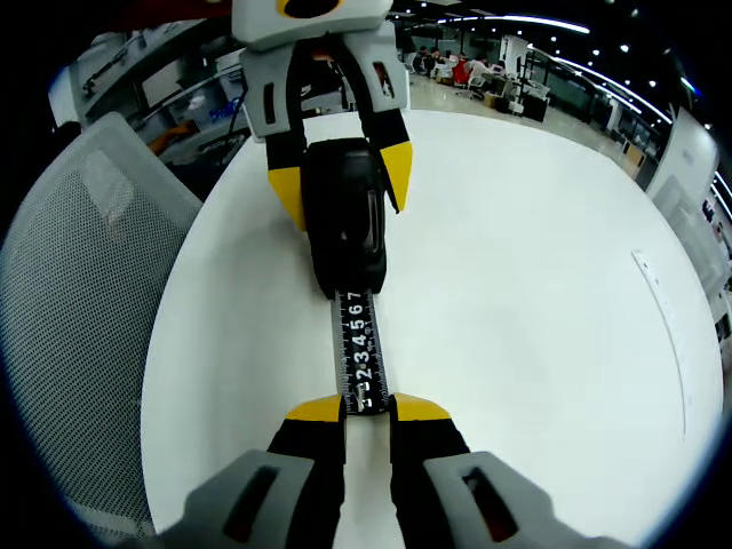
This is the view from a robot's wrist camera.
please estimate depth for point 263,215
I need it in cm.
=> 22.1 cm
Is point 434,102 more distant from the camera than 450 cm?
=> no
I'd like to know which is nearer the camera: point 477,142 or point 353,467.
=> point 353,467
